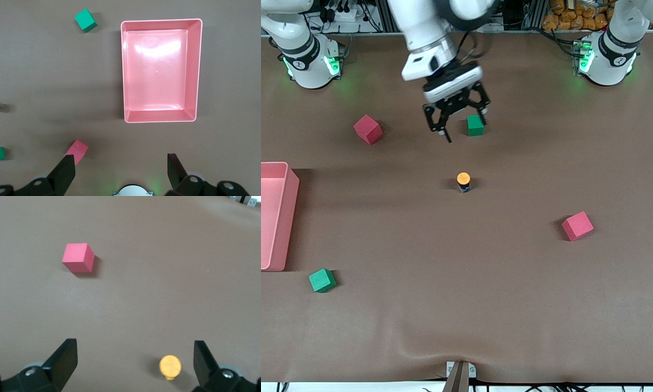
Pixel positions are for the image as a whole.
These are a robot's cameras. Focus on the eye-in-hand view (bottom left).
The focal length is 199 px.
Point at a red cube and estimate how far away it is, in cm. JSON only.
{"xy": [78, 258], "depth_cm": 51.1}
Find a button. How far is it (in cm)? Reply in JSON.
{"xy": [169, 367], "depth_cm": 35.9}
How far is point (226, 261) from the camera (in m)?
0.525
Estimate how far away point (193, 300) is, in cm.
48.7
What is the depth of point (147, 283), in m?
0.522
